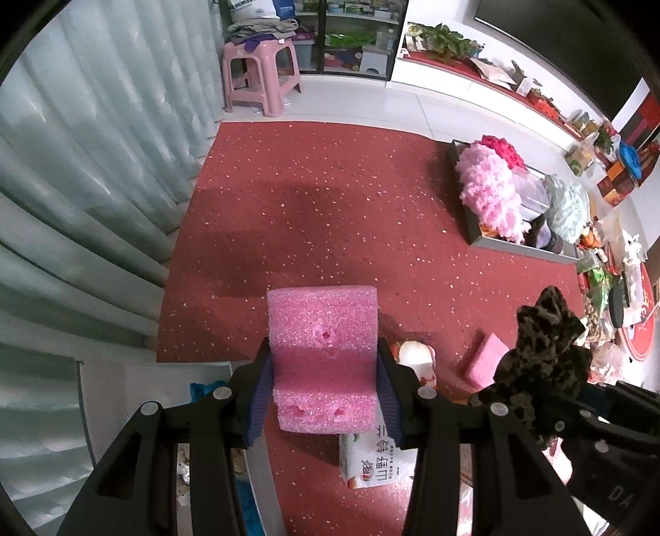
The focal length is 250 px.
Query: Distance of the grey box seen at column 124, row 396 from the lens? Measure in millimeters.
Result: Roughly 240 mm.
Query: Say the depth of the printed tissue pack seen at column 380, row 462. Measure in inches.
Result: The depth is 7.5 in.
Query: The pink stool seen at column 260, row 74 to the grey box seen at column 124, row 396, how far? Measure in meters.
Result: Roughly 1.357 m in a straight line.
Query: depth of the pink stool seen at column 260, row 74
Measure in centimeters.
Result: It's 91.2 cm away.
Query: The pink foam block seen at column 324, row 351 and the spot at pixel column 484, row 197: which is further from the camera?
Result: The spot at pixel column 484, row 197 is deeper.
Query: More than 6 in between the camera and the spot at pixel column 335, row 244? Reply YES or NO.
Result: YES.
